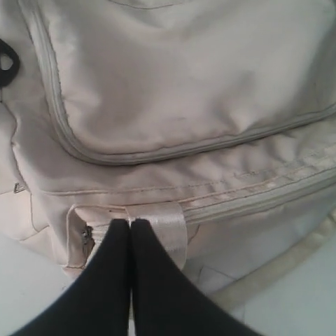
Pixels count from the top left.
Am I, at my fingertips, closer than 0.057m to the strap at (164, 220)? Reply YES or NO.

NO

